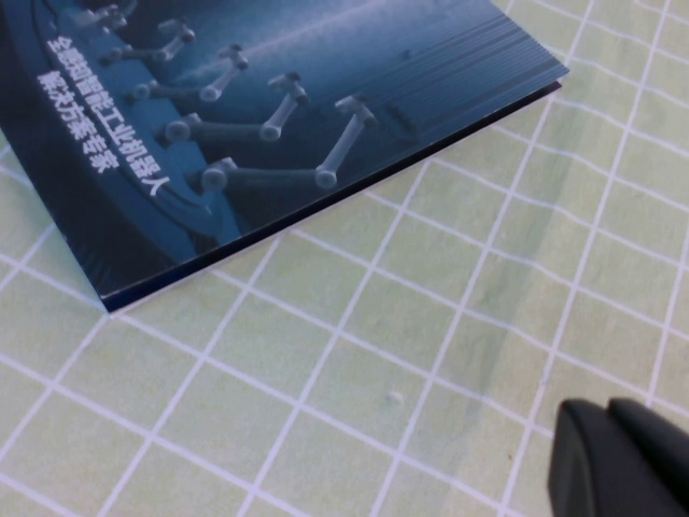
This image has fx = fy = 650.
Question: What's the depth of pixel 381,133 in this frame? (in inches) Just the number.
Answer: 14.1

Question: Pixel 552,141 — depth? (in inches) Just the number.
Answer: 15.0

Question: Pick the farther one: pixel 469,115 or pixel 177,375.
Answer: pixel 469,115

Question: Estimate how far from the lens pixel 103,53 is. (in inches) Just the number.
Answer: 14.0

